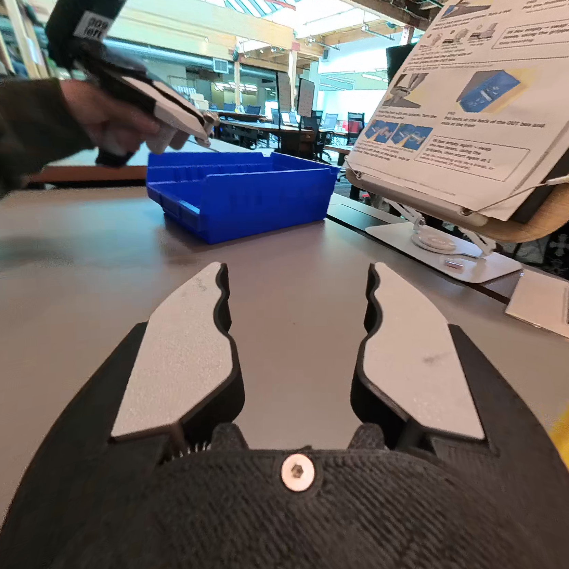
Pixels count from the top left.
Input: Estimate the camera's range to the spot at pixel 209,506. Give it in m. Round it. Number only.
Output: 0.05
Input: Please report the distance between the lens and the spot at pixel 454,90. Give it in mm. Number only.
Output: 362
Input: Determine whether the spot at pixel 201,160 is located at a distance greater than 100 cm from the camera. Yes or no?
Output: No
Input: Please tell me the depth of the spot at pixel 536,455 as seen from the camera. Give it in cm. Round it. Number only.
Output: 5
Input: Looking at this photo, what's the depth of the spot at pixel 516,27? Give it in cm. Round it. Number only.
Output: 32
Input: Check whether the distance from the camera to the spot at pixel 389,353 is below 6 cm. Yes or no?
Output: No
